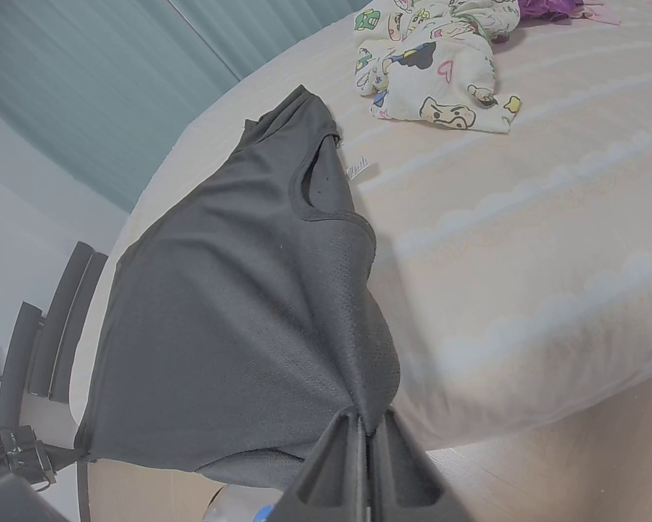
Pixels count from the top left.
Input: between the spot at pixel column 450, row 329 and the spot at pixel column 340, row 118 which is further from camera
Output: That would be the spot at pixel column 340, row 118.
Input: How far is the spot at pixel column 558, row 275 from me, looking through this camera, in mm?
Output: The depth is 101 millimeters.
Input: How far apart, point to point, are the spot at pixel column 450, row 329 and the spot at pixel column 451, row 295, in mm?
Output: 20 millimeters or so.
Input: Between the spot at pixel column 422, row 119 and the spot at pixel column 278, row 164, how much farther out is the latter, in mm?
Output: Around 64 millimeters deeper.
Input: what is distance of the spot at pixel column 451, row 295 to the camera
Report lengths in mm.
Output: The spot at pixel column 451, row 295 sits about 131 millimeters away.
